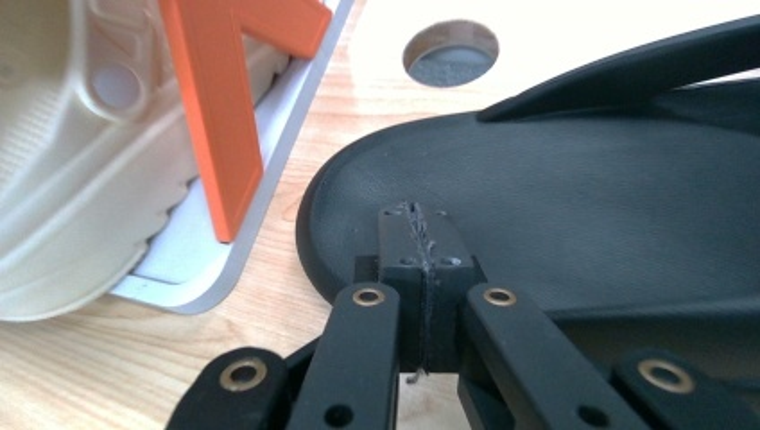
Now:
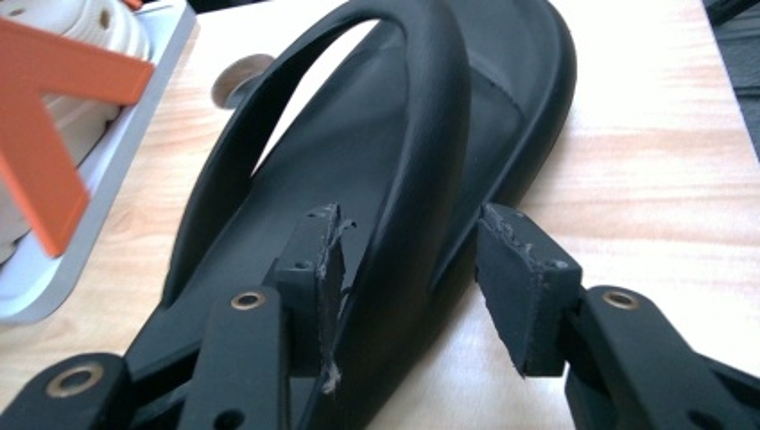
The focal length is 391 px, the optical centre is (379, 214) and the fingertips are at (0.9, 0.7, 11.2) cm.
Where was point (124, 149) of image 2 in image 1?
[298, 112]
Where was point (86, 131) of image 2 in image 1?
[259, 82]
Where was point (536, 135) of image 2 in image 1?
out of view
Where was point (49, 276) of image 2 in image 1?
[219, 266]
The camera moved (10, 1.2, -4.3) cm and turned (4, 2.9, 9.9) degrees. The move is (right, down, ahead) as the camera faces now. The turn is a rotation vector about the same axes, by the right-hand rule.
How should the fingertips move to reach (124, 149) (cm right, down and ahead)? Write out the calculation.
In image 1: (298, 112)
Lens distortion: small
With the camera's turn undone = (298, 112) rotated by (-4, -2.9, -9.9) degrees = (264, 156)
Parallax in x = 264 − 124 = 140 px
Pixels from centre = 264 − 379 = -115 px
Depth = (focal length × move right − pixels from centre × move ahead) ÷ parallax = (391 × 10 − (-115) × (-4.3)) ÷ 140 = (3910 − 494.5) ÷ 140 = 3415.5 ÷ 140 = 24.4 cm
Right of the camera = (x − centre x) × depth ÷ focal length = (124 − 379) × 24.4 ÷ 391 = -15.9 cm
Down from the camera = (y − centre y) × depth ÷ focal length = (149 − 214) × 24.4 ÷ 391 = -4.1 cm
From the fingertips = (right, down, depth) − fingertips = (-15.9, -4.1, 24.4) − (0.9, 0.7, 11.2) = (-16.8, -4.8, 13.2) cm
If I closed now, would that point be between the fingertips? no
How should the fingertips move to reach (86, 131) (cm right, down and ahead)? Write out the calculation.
In image 1: (259, 82)
Lens distortion: small
With the camera's turn undone = (259, 82) rotated by (-4, -2.9, -9.9) degrees = (221, 134)
Parallax in x = 221 − 86 = 135 px
Pixels from centre = 221 − 379 = -158 px
Depth = (focal length × move right − pixels from centre × move ahead) ÷ parallax = (391 × 10 − (-158) × (-4.3)) ÷ 135 = (3910 − 679.4) ÷ 135 = 3230.6 ÷ 135 = 23.9 cm
Right of the camera ≈ -18.1 cm
Down from the camera ≈ -5.1 cm
From the fingertips = (right, down, depth) − fingertips = (-18.1, -5.1, 23.9) − (0.9, 0.7, 11.2) = (-19.0, -5.8, 12.7) cm
If I closed now, would that point be between the fingertips? no
